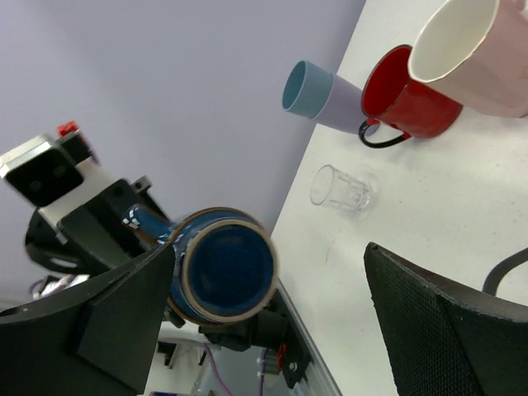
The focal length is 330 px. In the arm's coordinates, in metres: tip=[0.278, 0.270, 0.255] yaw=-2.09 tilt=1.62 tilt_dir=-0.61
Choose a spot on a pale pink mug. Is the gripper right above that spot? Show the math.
Pale pink mug: at (488, 37)
Spot straight below the gripper: right of the image
Error right in the image ≈ 0.106 m (measured in the arm's xy plane; from this camera angle, the point appears left of the landing spot)
Error up in the image ≈ 0.155 m
Image right, in the arm's axes = (cos(yaw), sin(yaw)) = (cos(-2.09), sin(-2.09)) = (-0.496, -0.868)
Image up, in the arm's axes = (-sin(yaw), cos(yaw)) = (0.868, -0.496)
Move = error right × image right + error up × image up = 0.106 × (-0.496, -0.868) + 0.155 × (0.868, -0.496) = (0.082, -0.169) m
Goal = tip + move = (0.278, 0.270) + (0.082, -0.169) = (0.360, 0.101) m
Length of the move = √(0.082² + (-0.169)²) = 0.188 m
Lined up (within 0.02 m)? 0.188 ≥ 0.02, so no
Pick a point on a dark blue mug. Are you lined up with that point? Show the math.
Dark blue mug: at (226, 268)
Spot straight below the gripper: right of the image
Error right in the image ≈ -0.025 m
Error up in the image ≈ -0.003 m
Image right, in the arm's axes = (cos(yaw), sin(yaw)) = (cos(-2.09), sin(-2.09)) = (-0.496, -0.868)
Image up, in the arm's axes = (-sin(yaw), cos(yaw)) = (0.868, -0.496)
Move = error right × image right + error up × image up = -0.025 × (-0.496, -0.868) + (-0.003) × (0.868, -0.496) = (0.010, 0.023) m
Goal = tip + move = (0.278, 0.270) + (0.010, 0.023) = (0.288, 0.293) m
Length of the move = √(0.010² + 0.023²) = 0.025 m
Lined up (within 0.02 m)? 0.025 ≥ 0.02, so no
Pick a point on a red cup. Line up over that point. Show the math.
Red cup: at (431, 110)
Spot straight below the gripper: right of the image
Error right in the image ≈ 0.023 m (measured in the arm's xy plane; from this camera angle, the point appears left of the landing spot)
Error up in the image ≈ 0.239 m
Image right, in the arm's axes = (cos(yaw), sin(yaw)) = (cos(-2.09), sin(-2.09)) = (-0.496, -0.868)
Image up, in the arm's axes = (-sin(yaw), cos(yaw)) = (0.868, -0.496)
Move = error right × image right + error up × image up = 0.023 × (-0.496, -0.868) + 0.239 × (0.868, -0.496) = (0.196, -0.139) m
Goal = tip + move = (0.278, 0.270) + (0.196, -0.139) = (0.474, 0.131) m
Length of the move = √(0.196² + (-0.139)²) = 0.240 m
Lined up before moving (within 0.02 m)? 0.240 ≥ 0.02, so no
